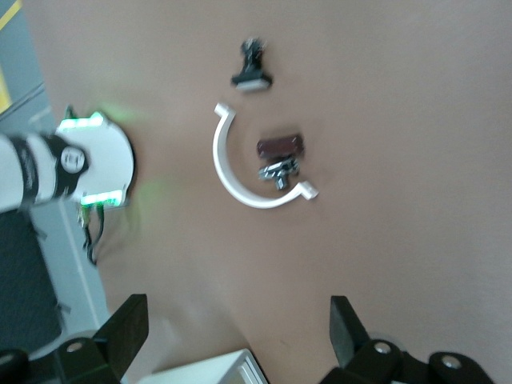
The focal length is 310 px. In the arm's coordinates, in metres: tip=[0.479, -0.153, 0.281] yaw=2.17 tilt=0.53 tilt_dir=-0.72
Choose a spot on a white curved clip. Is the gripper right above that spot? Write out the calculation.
White curved clip: pixel (234, 186)
Spot straight below the gripper: (357, 199)
Offset right in the picture ≈ -0.188 m
Offset up in the picture ≈ 0.006 m
Picture right, in the arm's axes = (cos(yaw), sin(yaw)) = (cos(2.17), sin(2.17)) = (-0.564, 0.826)
Picture up, in the arm's axes = (-sin(yaw), cos(yaw)) = (-0.826, -0.564)
Move = offset right × picture right + offset up × picture up = -0.188 × (-0.564, 0.826) + 0.006 × (-0.826, -0.564) = (0.101, -0.159) m
Goal = tip + move = (0.479, -0.153) + (0.101, -0.159) = (0.580, -0.312) m
Distance to move = √(0.101² + (-0.159)²) = 0.188 m
Lined up (within 0.02 m)? 0.188 ≥ 0.02, so no
